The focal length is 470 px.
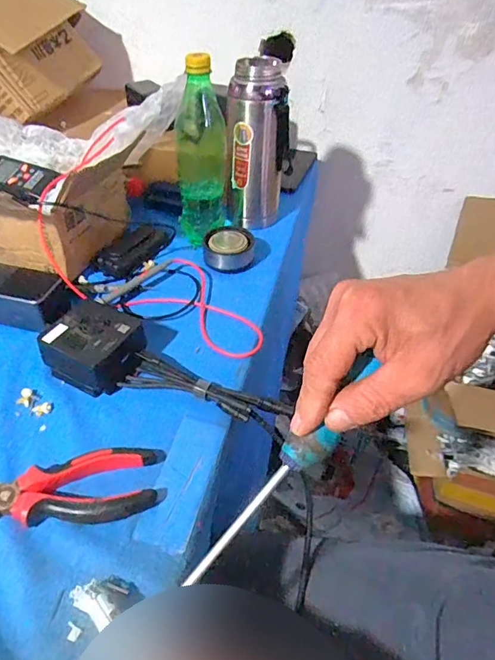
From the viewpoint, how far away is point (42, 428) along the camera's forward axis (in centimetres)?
42.2

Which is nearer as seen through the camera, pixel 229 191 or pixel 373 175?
pixel 229 191

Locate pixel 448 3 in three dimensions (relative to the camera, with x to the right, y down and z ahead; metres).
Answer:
(0.305, -0.498, 0.693)

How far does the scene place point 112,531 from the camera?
356 millimetres

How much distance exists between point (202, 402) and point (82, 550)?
156 mm

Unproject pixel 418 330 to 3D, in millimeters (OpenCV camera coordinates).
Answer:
(90, 0, 252)

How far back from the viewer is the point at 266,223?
680 mm

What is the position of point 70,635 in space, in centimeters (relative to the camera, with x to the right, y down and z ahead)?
(-11.5, 19.7, 30.9)

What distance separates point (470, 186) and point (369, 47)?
32.4 cm

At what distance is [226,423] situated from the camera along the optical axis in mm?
428

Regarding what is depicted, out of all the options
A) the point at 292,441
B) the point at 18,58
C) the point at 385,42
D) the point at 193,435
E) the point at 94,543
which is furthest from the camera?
the point at 385,42

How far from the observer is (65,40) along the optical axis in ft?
2.417

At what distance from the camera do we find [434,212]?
0.947 m

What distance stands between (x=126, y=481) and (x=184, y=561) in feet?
0.260

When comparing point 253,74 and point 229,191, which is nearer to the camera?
point 253,74

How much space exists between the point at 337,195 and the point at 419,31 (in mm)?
315

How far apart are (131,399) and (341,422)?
23.9 centimetres

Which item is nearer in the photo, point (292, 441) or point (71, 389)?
point (292, 441)

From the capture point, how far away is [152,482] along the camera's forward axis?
0.389 m

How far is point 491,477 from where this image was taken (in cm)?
83.6

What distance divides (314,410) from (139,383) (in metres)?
0.235

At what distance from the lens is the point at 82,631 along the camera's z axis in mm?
312

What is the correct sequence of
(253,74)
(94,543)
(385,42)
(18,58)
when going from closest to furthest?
(94,543) < (253,74) < (18,58) < (385,42)
